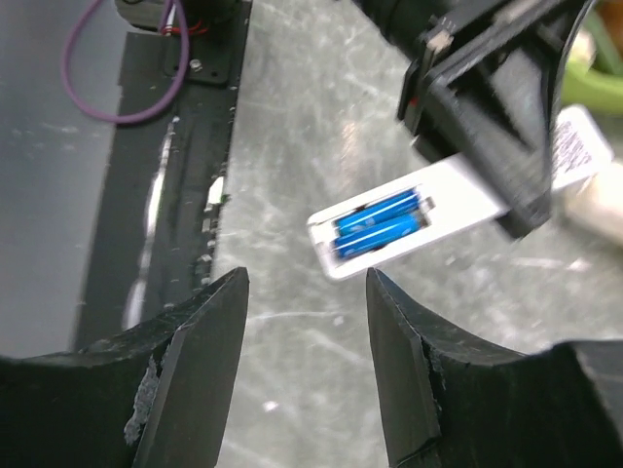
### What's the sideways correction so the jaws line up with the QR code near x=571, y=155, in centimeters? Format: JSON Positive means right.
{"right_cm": 12.8}

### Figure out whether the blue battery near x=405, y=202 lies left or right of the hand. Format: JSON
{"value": "right"}

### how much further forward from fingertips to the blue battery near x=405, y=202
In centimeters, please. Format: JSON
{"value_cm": 5.0}

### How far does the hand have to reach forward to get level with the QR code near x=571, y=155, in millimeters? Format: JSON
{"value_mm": 66}

